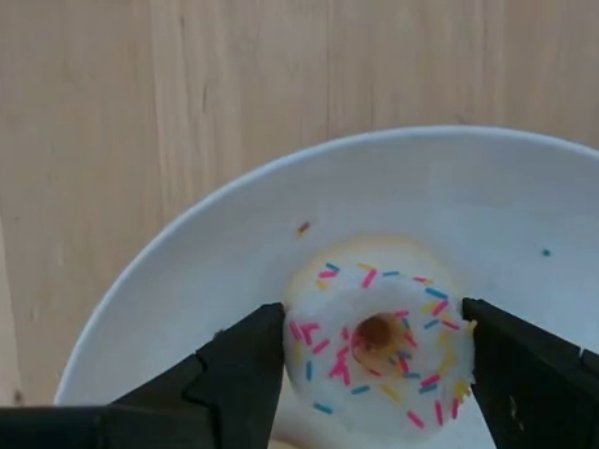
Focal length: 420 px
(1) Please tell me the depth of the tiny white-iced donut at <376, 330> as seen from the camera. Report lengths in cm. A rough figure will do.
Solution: 10
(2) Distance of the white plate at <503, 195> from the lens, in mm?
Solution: 103
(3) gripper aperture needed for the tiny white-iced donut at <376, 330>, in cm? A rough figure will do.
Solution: 4
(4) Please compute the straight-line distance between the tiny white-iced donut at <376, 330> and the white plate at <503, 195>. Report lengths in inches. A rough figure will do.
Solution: 2
